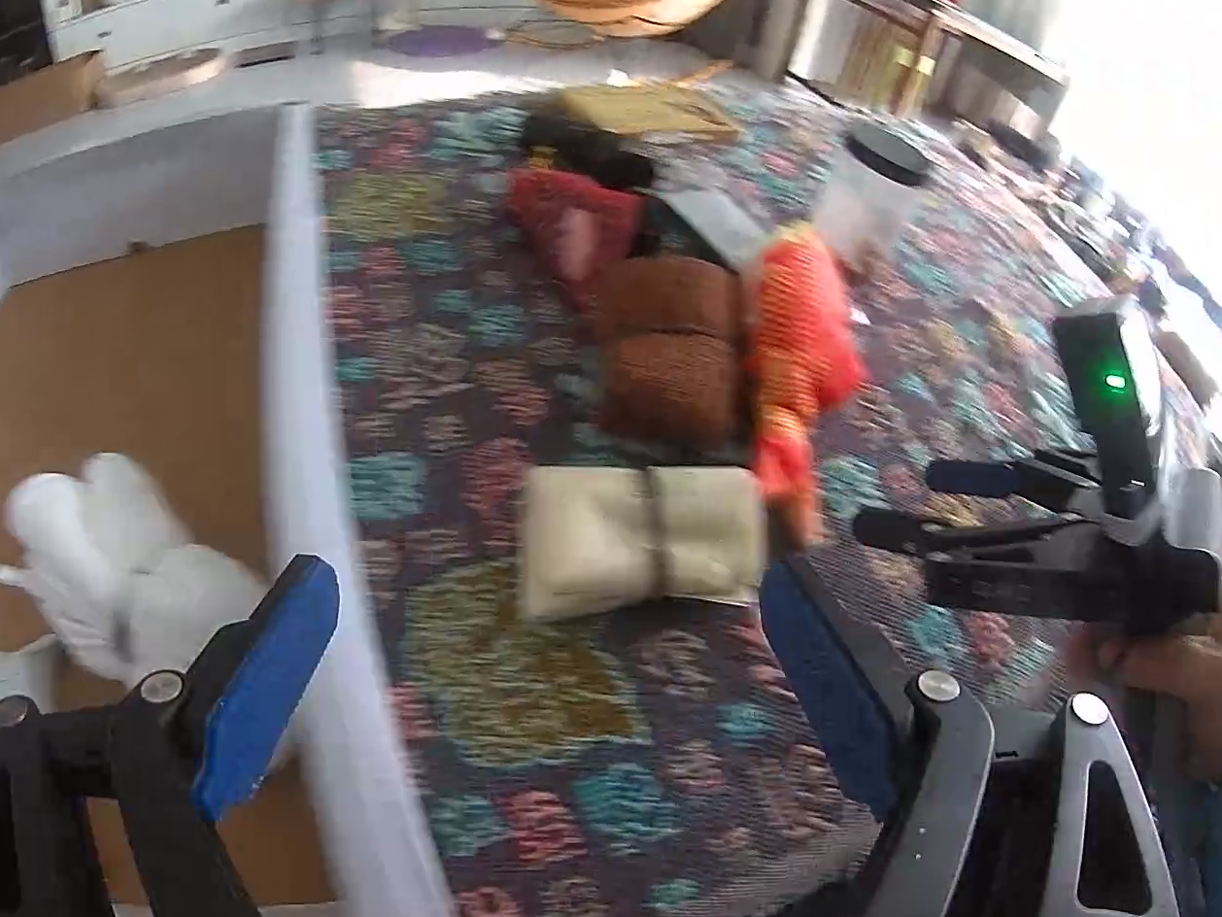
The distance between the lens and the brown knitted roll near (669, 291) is 31.9 cm.
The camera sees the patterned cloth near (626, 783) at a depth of 21.1 cm.
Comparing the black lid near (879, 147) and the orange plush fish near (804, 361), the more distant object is the black lid.
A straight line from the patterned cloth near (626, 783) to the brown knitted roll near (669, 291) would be 24.6 cm long.
